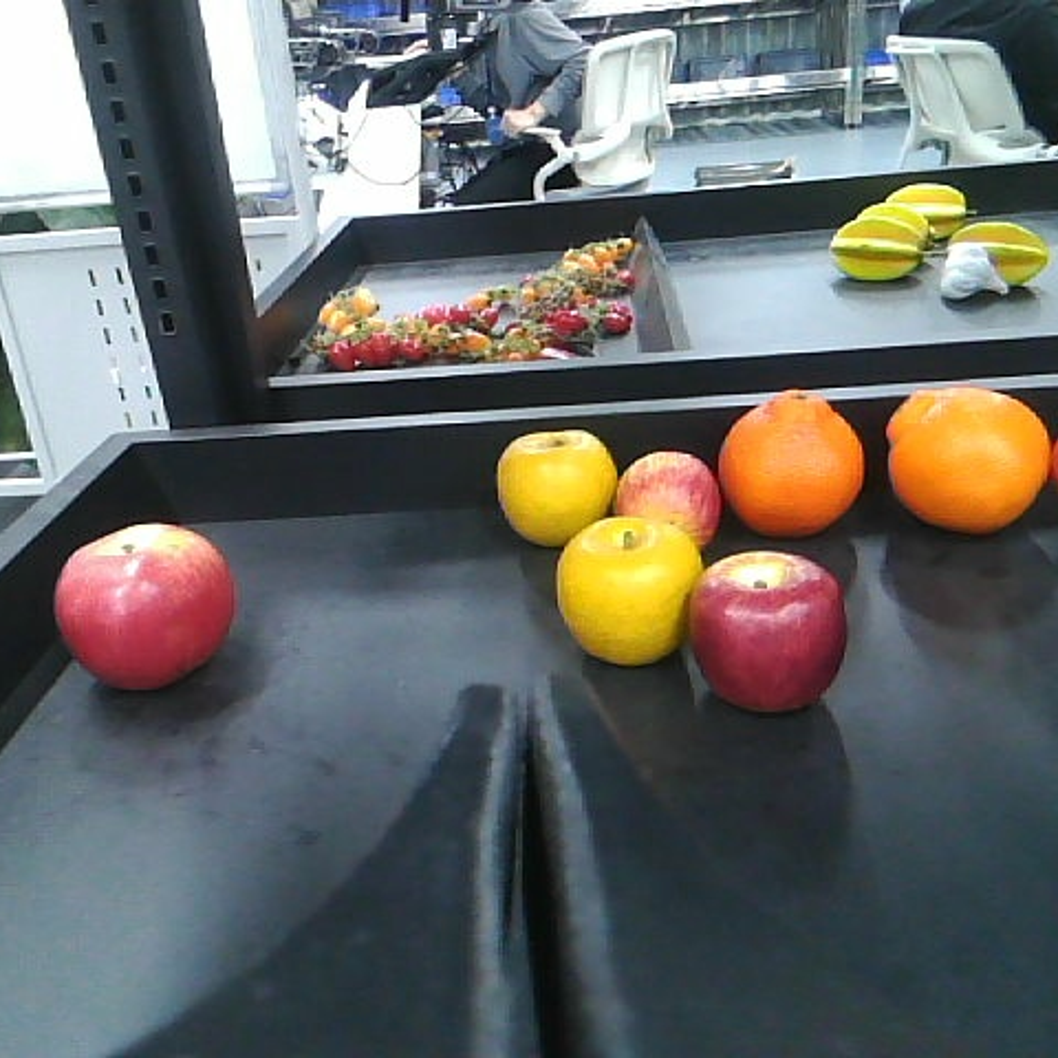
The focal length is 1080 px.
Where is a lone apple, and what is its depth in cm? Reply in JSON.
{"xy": [146, 607], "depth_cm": 59.5}
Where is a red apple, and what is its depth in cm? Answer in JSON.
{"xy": [768, 627], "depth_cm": 53.7}
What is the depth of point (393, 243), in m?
1.581
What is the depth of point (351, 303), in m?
1.275
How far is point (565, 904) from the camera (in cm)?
7.7
